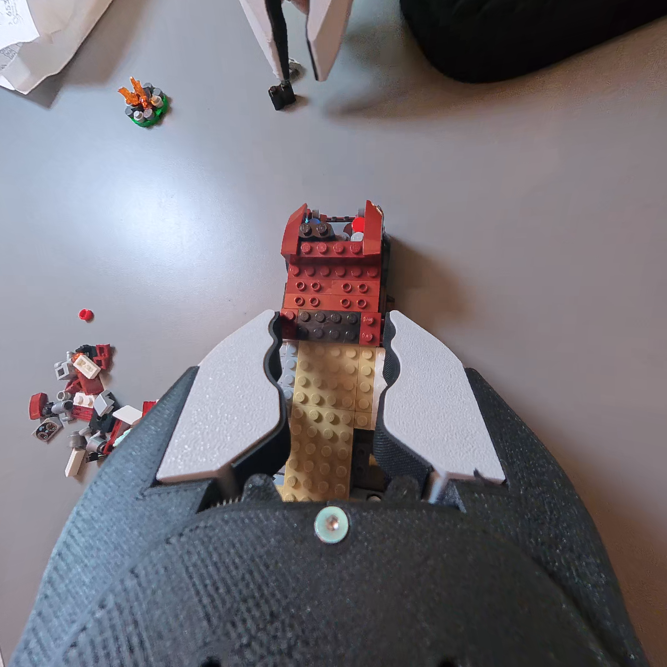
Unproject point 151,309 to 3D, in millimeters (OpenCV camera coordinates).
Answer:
(-124, -17, 191)

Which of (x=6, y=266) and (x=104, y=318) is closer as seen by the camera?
(x=104, y=318)

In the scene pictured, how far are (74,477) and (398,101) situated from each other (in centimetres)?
32.0

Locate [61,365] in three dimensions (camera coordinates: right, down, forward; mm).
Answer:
(-182, 22, 188)

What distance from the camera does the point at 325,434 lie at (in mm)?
135

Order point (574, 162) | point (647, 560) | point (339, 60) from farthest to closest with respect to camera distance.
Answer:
point (339, 60) > point (574, 162) > point (647, 560)

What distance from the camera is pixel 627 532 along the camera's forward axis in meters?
0.124

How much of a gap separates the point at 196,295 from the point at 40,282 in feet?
0.443

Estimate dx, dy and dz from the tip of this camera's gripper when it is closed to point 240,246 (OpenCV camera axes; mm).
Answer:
(-61, -49, 42)

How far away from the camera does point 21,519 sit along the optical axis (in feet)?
0.600

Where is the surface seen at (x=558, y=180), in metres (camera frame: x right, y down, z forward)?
(0.124, -0.085, 0.154)

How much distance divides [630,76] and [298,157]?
0.192m

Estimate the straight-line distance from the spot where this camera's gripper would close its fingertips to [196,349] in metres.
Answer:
0.097

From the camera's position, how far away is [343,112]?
0.187m

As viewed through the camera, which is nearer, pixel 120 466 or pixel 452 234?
pixel 120 466

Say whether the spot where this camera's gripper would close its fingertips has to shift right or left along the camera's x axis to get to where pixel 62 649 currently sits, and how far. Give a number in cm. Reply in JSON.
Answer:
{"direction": "left", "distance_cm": 3.6}

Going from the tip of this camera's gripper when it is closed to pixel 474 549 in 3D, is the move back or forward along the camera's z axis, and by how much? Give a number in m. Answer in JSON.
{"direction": "back", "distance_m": 0.097}

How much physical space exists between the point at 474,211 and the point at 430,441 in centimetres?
14.5

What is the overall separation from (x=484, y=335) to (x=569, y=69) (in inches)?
6.49

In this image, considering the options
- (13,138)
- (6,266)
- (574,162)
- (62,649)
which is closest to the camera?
(62,649)

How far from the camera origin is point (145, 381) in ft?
0.599

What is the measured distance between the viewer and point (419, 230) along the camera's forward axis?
0.165 metres

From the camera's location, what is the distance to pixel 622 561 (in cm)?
12.3

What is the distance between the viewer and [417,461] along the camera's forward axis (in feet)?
0.214

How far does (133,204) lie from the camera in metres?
0.208

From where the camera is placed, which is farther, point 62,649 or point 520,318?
point 520,318
